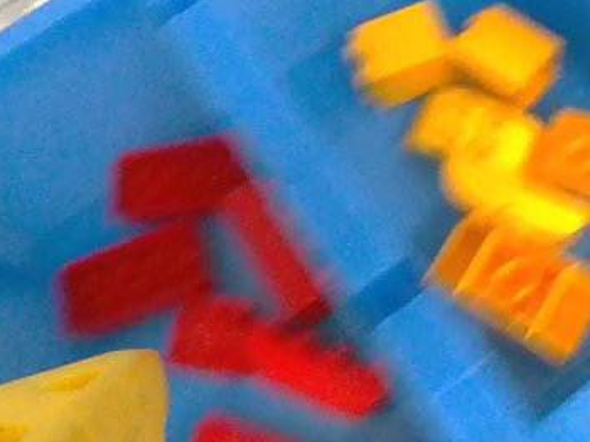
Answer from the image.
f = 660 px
### What width must the gripper clear to close on the yellow brick at (398, 51), in cm?
approx. 4.7 cm

### Where along the depth axis is the yellow brick at (398, 51), counting from the camera, in cm?
approx. 31.3 cm

